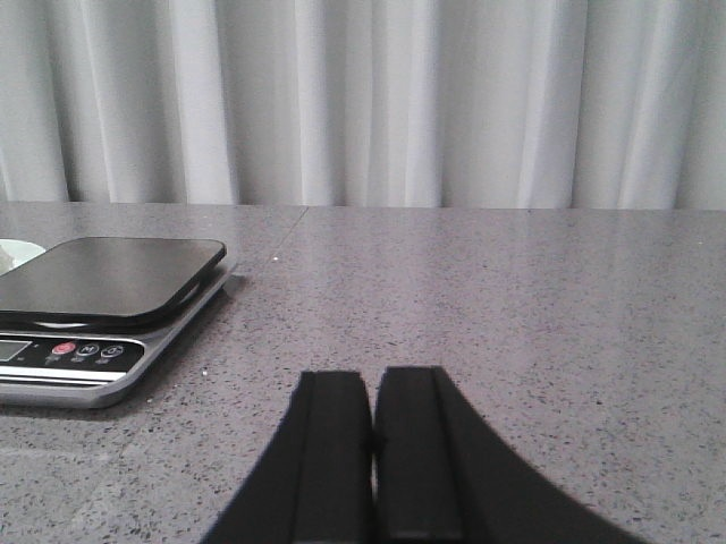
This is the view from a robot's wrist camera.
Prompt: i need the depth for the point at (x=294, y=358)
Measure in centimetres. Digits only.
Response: 35.5

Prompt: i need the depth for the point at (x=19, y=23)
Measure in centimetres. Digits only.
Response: 68.9

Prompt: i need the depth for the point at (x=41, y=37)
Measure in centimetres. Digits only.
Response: 70.2

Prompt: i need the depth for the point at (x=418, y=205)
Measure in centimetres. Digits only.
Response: 72.4

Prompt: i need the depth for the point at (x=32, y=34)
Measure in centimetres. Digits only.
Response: 69.7

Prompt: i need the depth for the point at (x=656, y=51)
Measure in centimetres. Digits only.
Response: 63.1

